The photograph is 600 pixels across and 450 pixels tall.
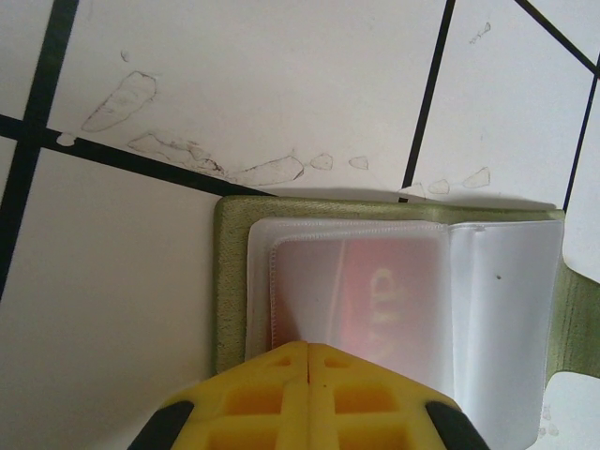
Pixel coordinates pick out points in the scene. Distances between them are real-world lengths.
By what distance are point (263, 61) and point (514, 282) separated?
12.9cm

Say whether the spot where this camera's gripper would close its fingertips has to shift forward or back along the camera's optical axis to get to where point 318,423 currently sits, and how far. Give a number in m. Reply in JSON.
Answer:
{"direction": "back", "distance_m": 0.035}

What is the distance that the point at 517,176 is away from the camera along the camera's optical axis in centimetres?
15.0

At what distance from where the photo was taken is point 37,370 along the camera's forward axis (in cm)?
7.7

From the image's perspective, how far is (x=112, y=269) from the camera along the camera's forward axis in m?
0.082

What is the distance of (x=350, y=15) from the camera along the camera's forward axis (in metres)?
0.105

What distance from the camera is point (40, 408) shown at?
0.257 feet

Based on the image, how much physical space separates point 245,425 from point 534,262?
0.483 feet

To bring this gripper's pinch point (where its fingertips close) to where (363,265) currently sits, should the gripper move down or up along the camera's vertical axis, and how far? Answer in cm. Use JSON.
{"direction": "up", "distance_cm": 2.3}

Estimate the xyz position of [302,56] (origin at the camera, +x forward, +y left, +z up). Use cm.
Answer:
(9.9, -0.1, 4.6)

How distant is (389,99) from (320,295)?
6.4cm

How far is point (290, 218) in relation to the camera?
9.7 cm

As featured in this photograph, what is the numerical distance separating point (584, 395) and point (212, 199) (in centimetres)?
23.0

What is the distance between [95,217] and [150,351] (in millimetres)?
34

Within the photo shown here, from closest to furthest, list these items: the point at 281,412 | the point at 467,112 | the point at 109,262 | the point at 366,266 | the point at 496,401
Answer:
the point at 281,412
the point at 109,262
the point at 366,266
the point at 467,112
the point at 496,401

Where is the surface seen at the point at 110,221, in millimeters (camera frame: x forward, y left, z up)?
(81, 41, 1)

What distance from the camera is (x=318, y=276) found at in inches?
3.97

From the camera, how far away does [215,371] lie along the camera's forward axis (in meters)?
0.096

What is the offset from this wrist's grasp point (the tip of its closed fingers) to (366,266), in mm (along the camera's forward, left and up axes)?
(14, -18, 23)

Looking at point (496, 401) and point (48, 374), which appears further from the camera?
point (496, 401)

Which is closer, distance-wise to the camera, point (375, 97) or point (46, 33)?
point (46, 33)

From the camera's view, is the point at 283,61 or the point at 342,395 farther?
the point at 283,61

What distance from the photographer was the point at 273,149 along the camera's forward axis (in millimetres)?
98

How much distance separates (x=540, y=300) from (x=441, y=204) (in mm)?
76

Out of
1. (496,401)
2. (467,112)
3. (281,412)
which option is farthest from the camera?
(496,401)

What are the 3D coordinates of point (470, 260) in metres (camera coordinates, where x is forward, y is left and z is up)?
(0.135, -0.063, -0.012)

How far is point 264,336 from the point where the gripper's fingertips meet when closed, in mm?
12
